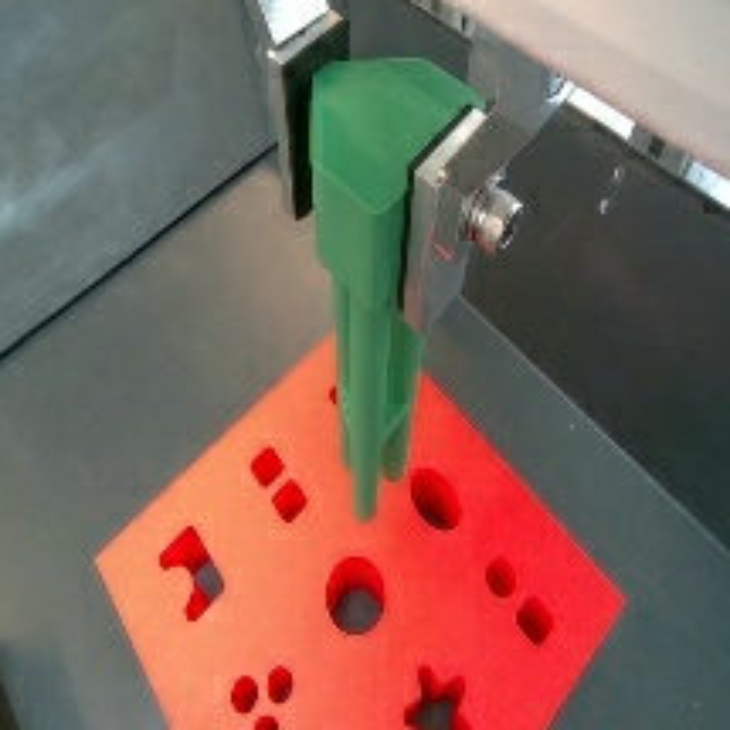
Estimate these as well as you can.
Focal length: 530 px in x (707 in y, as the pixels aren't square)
Question: From where this photo was taken, how far away is the peg seen at (368, 324)? In mm, please. Format: JSON
Answer: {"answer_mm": 145}

Question: Can you tell how far point (276, 249) is from the camera? In mm, please. Format: JSON
Answer: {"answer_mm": 505}

Question: Determine the additional camera distance of point (188, 331) over point (307, 650). In mm, please. Format: JSON
Answer: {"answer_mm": 160}

Question: Quick one: depth of point (361, 303)? In mm, please. Format: JSON
Answer: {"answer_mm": 138}

Question: Verify: point (599, 354) has smaller depth from the camera than point (208, 293). Format: JSON
Answer: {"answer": true}

Question: Depth to point (249, 232), please. In mm, please. Format: JSON
Answer: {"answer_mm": 515}

Question: Give me the direct distance from point (307, 650) to the peg seen at (368, 324). In mm, please. Format: JSON
Answer: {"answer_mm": 208}

